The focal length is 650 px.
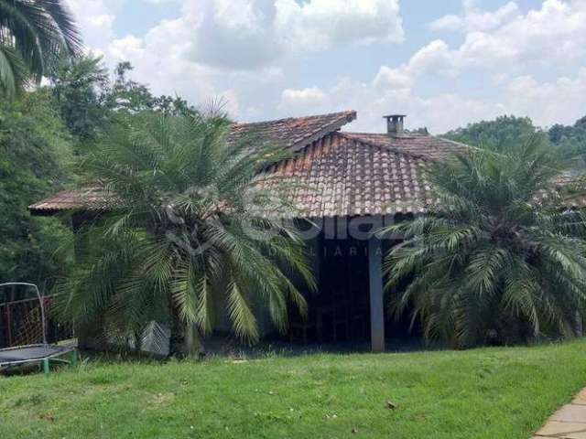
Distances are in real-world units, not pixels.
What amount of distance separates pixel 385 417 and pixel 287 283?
4.76 metres

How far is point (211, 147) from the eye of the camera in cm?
1024

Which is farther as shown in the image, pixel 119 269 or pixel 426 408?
pixel 119 269

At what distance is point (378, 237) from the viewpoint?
37.3 feet

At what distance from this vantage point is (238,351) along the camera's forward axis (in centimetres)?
1216

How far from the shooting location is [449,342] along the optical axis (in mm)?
10555

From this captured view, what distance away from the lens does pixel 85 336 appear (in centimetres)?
1092

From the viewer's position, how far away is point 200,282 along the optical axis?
32.8ft

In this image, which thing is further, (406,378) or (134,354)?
(134,354)

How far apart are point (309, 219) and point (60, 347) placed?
4.80m

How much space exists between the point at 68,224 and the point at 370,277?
6.82m

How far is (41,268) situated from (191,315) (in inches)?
425

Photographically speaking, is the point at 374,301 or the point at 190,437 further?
the point at 374,301

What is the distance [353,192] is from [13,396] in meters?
7.25

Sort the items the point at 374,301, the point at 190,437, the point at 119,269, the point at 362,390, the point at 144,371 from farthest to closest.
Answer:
the point at 374,301 > the point at 119,269 > the point at 144,371 > the point at 362,390 > the point at 190,437

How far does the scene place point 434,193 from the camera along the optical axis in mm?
11461

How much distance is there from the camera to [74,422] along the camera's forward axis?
20.2 ft

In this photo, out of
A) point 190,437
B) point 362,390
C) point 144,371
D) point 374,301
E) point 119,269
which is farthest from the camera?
point 374,301

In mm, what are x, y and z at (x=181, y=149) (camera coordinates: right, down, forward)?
(-1693, -1066, 9922)

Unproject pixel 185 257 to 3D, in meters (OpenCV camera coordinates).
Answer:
(-1.67, 0.59, 10.12)

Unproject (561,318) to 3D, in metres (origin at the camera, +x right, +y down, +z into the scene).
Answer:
(4.11, 1.52, 9.98)

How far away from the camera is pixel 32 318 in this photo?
44.8 feet

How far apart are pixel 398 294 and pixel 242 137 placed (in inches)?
157
